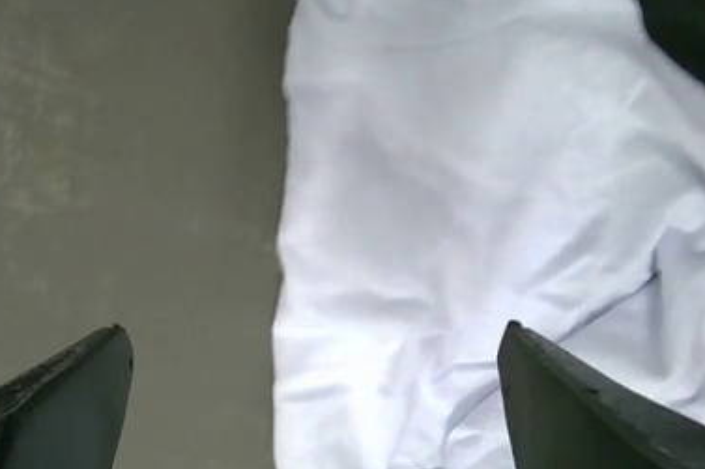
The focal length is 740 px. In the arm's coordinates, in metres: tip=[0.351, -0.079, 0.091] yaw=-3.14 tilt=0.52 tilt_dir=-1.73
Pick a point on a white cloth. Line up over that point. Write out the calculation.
White cloth: pixel (505, 159)
Where the gripper would land: (295, 227)
Error right in the image ≈ 0.059 m
Error up in the image ≈ 0.020 m
Image right, in the arm's axes = (cos(yaw), sin(yaw)) = (cos(-3.14), sin(-3.14)) = (-1.000, -0.002)
Image up, in the arm's axes = (-sin(yaw), cos(yaw)) = (0.002, -1.000)
Move = error right × image right + error up × image up = 0.059 × (-1.000, -0.002) + 0.020 × (0.002, -1.000) = (-0.059, -0.020) m
New position = tip + move = (0.351, -0.079) + (-0.059, -0.020) = (0.292, -0.099) m
Length of the move = √((-0.059)² + (-0.020)²) = 0.062 m
Lined up before moving (within 0.02 m)? 0.062 ≥ 0.02, so no
